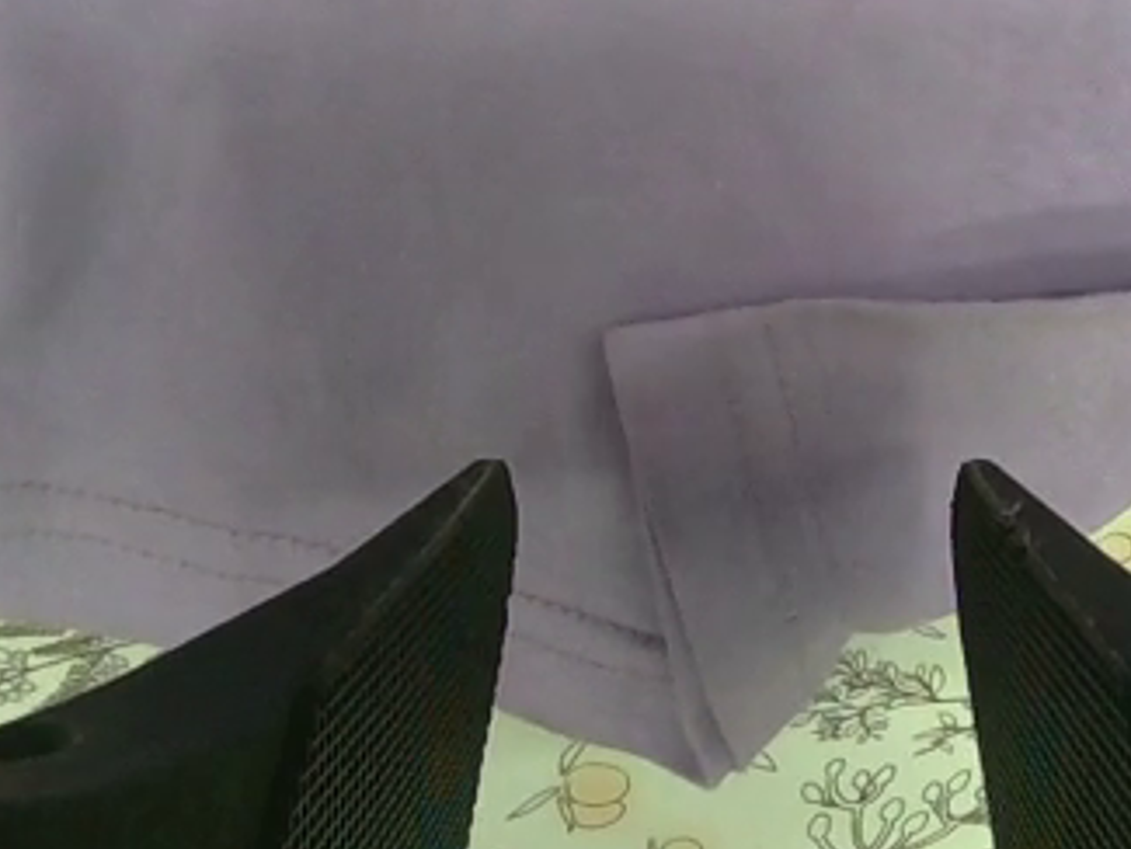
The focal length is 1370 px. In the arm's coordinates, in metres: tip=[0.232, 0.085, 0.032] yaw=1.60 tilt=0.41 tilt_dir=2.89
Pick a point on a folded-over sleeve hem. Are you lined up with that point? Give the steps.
Folded-over sleeve hem: pixel (711, 408)
Where the gripper would land: (712, 401)
Gap right in the image ≈ 0.000 m
Gap up in the image ≈ -0.001 m
Image right, in the arm's axes = (cos(yaw), sin(yaw)) = (cos(1.60), sin(1.60)) = (-0.029, 1.000)
Image up, in the arm's axes = (-sin(yaw), cos(yaw)) = (-1.000, -0.029)
Move = gap right × image right + gap up × image up = 0.000 × (-0.029, 1.000) + (-0.001) × (-1.000, -0.029) = (0.001, 0.000) m
Target = tip + move = (0.232, 0.085) + (0.001, 0.000) = (0.233, 0.085) m
Distance to move = √(0.001² + 0.000²) = 0.001 m
Lined up (within 0.02 m)? 0.001 < 0.02, so yes
